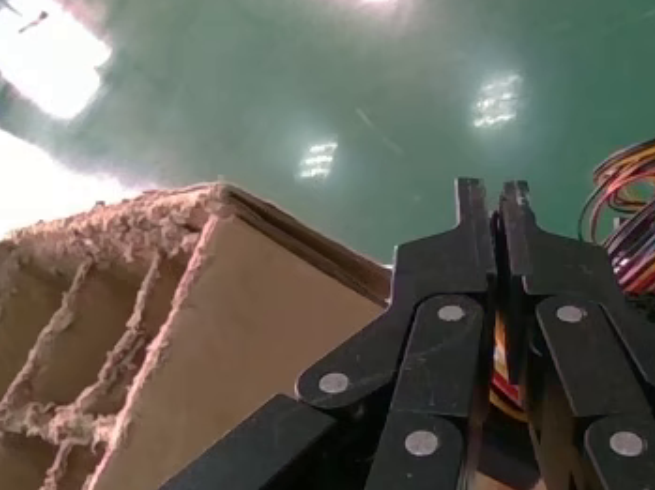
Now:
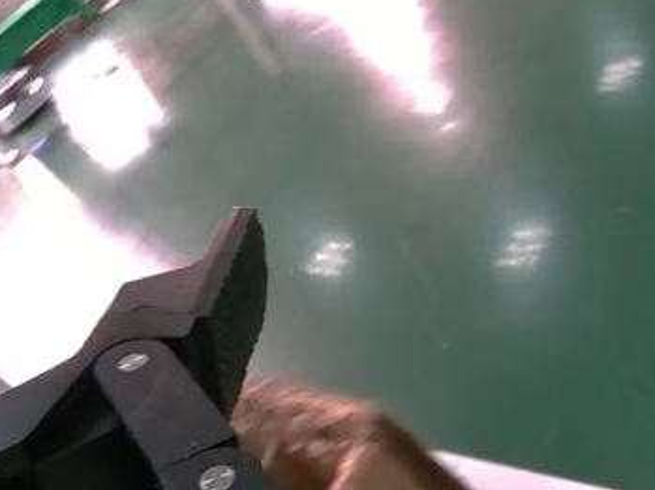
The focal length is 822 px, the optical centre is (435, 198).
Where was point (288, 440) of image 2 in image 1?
[166, 246]
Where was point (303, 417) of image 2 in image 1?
[169, 218]
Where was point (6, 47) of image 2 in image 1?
out of view
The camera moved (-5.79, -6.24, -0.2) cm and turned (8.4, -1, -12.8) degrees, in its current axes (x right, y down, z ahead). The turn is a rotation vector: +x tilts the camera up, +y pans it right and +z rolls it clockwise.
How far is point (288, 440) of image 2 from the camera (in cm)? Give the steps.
In image 1: (166, 246)
Lens distortion: small
With the camera's turn undone = (166, 246) rotated by (-8.4, 1, 12.8) degrees = (161, 307)
Shift in y = 307 - 440 = -133 px
Pixels from centre = 307 - 198 = 109 px
Depth = (focal length · move down - pixels from centre · move ahead) / shift = (822 · (-6.24) - 109 · (-0.2)) / (-133) = (-5129.28 - (-21.8)) / (-133) = -5107.48 / (-133) = 38.4 cm
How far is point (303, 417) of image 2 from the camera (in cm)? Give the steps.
In image 1: (169, 218)
Lens distortion: small
With the camera's turn undone = (169, 218) rotated by (-8.4, 1, 12.8) degrees = (171, 280)
Shift in y = 280 - 417 = -137 px
Pixels from centre = 280 - 198 = 82 px
Depth = (focal length · move down - pixels from centre · move ahead) / shift = (822 · (-6.24) - 82 · (-0.2)) / (-137) = (-5129.28 - (-16.4)) / (-137) = -5112.88 / (-137) = 37.3 cm
